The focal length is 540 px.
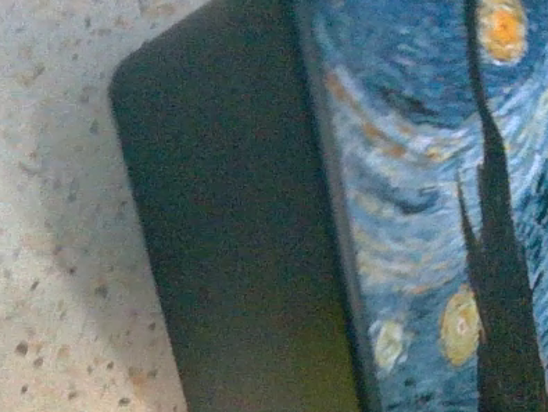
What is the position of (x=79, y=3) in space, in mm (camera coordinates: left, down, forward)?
(42, -44, 123)

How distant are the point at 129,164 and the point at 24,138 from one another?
2.1cm

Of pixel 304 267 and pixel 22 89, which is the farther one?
pixel 22 89

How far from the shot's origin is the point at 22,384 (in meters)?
0.114

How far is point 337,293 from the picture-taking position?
0.067 metres

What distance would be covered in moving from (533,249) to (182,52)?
6.6 centimetres

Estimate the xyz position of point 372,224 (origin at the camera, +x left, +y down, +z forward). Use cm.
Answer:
(-1.3, 0.2, 6.8)

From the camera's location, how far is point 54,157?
0.392ft

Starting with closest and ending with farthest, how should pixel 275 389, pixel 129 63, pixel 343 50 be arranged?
pixel 343 50 → pixel 275 389 → pixel 129 63

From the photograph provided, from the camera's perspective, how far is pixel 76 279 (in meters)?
0.121

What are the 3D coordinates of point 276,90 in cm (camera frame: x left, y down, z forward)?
(0.0, -1.4, 6.8)

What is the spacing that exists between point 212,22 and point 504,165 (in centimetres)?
4.9

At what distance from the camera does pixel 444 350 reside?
0.249ft

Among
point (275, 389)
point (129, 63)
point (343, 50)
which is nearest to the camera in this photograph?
point (343, 50)

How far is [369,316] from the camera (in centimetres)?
6.8

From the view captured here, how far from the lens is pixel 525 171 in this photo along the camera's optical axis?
0.087 metres

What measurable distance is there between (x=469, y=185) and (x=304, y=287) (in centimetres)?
2.9

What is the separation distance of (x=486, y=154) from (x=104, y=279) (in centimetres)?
8.7

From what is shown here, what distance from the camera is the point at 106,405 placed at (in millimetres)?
124

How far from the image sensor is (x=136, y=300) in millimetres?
128

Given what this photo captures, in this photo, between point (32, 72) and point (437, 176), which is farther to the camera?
point (32, 72)

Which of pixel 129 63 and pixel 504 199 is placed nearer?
pixel 504 199

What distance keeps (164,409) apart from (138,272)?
0.035m
